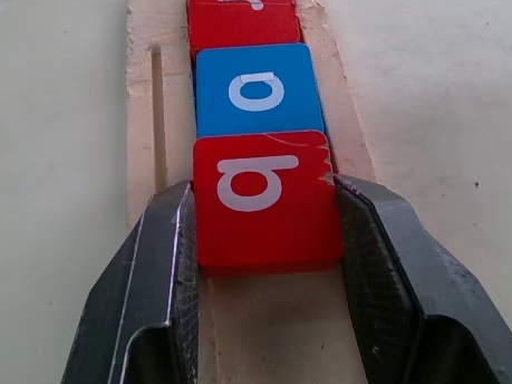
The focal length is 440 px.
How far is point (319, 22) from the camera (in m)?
0.132
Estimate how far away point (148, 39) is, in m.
0.132
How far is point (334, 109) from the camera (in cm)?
11.8
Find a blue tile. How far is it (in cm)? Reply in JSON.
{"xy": [256, 89], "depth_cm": 11.0}
